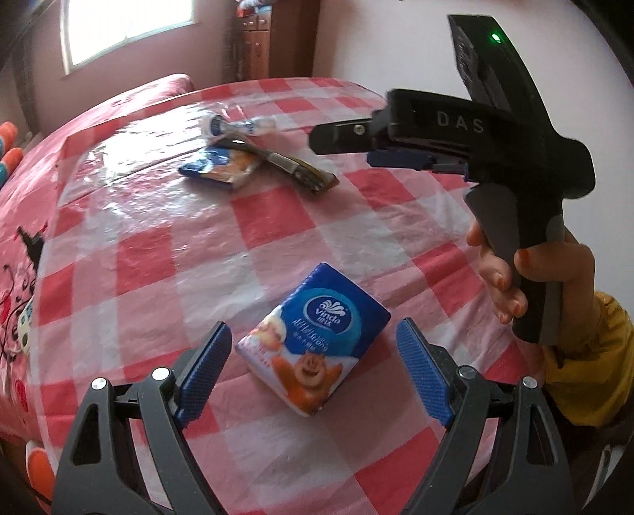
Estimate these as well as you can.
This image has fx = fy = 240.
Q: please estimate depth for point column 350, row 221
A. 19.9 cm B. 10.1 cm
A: A.
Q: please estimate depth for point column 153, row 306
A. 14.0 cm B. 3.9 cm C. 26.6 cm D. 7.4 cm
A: A.
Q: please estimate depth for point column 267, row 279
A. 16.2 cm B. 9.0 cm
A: A.
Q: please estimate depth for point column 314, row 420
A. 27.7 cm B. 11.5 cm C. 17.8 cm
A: B.
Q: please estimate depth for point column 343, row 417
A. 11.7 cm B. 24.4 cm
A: A.
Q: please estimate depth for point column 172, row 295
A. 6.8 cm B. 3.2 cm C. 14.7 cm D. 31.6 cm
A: C.
